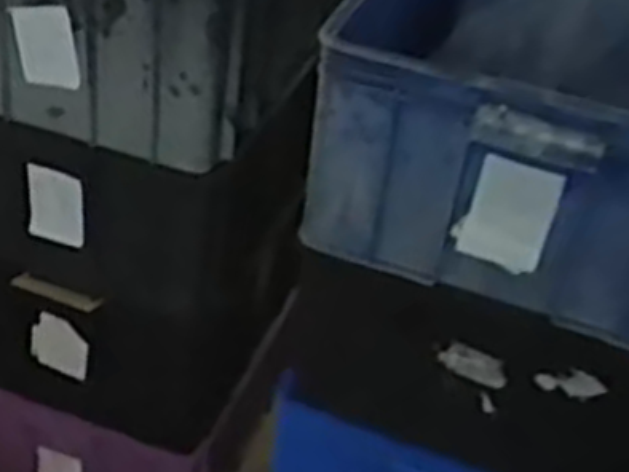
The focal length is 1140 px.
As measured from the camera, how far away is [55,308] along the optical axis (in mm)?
1366

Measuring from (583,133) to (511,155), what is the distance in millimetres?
68

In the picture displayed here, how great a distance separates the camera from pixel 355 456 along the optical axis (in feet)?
4.135

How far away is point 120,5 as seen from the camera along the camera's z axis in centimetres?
111.2

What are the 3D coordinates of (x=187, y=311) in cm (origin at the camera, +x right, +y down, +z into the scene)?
(-15.1, 9.0, 134.7)

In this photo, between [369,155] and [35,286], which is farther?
[35,286]

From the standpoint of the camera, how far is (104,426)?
1462 millimetres

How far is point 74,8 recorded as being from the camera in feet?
3.722

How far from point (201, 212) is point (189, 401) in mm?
285

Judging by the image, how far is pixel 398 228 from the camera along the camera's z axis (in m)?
1.073

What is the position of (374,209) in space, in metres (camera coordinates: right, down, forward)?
(0.055, -0.024, 1.076)

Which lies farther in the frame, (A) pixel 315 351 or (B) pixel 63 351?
(B) pixel 63 351

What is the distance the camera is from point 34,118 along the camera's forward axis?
1233mm

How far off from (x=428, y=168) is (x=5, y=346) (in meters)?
0.670

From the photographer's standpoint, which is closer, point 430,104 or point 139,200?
point 430,104

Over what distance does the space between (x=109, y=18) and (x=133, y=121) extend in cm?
11.8

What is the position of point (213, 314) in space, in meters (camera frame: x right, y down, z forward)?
(-0.123, 0.096, 1.380)

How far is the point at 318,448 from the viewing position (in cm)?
128.6

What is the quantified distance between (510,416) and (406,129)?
0.320 m

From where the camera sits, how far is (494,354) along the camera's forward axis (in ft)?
3.637

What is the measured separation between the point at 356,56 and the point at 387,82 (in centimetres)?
3.4

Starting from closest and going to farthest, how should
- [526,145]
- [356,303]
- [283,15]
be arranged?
1. [526,145]
2. [356,303]
3. [283,15]

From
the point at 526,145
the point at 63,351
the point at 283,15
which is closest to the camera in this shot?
the point at 526,145
